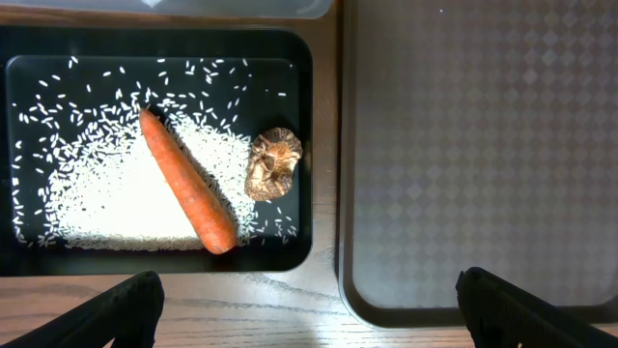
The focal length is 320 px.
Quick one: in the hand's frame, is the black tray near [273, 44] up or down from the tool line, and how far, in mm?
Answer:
Up 54 mm
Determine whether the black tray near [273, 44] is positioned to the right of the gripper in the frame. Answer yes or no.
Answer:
No
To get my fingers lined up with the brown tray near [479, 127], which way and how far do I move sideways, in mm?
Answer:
Right 155 mm
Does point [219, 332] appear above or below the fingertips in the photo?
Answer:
Below
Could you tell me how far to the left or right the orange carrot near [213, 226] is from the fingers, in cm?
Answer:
Left 8 cm
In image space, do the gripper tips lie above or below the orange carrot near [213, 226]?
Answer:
Below
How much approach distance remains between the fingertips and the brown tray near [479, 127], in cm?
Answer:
21 cm
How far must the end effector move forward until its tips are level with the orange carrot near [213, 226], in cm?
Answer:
14 cm
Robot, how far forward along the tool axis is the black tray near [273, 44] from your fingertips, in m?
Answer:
0.21 m
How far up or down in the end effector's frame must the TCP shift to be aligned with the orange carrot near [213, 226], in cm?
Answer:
Down 8 cm
